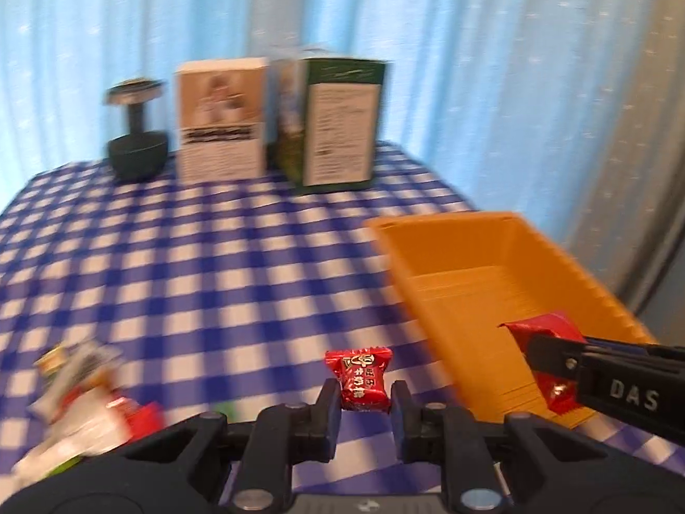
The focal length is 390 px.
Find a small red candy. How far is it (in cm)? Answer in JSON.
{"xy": [359, 379], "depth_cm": 14.4}
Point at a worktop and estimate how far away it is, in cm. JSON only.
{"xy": [180, 257], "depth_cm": 40.9}
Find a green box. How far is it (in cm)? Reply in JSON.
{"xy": [341, 125], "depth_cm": 51.1}
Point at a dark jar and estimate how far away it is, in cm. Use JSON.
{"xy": [135, 137], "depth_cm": 52.9}
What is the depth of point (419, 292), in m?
0.32
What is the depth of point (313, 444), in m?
0.09
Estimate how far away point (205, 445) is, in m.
0.08
